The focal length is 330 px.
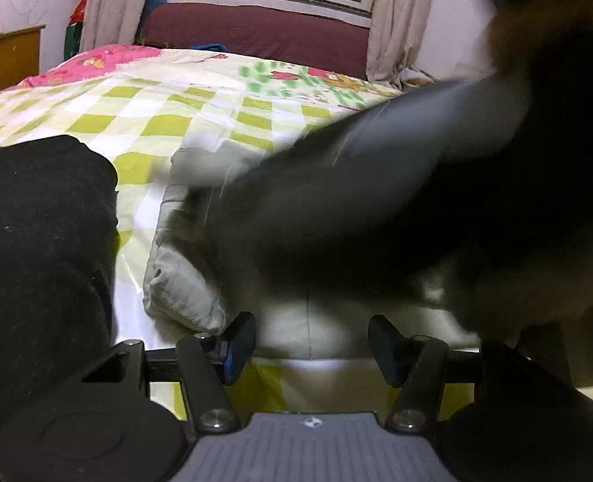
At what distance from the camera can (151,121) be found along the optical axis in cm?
37.4

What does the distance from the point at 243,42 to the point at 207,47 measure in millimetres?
352

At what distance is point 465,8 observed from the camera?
1.78 metres

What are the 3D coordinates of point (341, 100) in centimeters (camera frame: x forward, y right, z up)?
(72.9, 10.5, 33.5)

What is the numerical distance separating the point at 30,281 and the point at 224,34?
224.6cm

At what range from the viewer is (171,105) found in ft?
1.37

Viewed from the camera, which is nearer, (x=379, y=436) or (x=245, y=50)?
(x=379, y=436)

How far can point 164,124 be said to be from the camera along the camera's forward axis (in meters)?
0.37

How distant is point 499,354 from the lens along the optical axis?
8.0cm

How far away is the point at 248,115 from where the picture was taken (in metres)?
0.50

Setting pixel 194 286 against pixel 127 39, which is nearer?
pixel 194 286

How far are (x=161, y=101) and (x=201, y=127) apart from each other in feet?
0.38

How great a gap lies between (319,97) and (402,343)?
28.24 inches

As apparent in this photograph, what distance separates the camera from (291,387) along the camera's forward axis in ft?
0.50

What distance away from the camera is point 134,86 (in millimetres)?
459

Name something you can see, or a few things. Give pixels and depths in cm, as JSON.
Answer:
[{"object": "checked bedspread", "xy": [156, 115], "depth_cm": 38.8}, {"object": "grey-green pants", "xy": [182, 287], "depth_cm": 14.9}, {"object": "maroon headboard", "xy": [261, 34], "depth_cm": 186.3}, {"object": "folded black garment", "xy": [28, 247], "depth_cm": 11.3}]

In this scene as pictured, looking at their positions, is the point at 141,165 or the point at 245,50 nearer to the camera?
the point at 141,165

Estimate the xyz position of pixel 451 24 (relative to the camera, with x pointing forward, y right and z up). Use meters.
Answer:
(1.884, 1.152, 1.653)
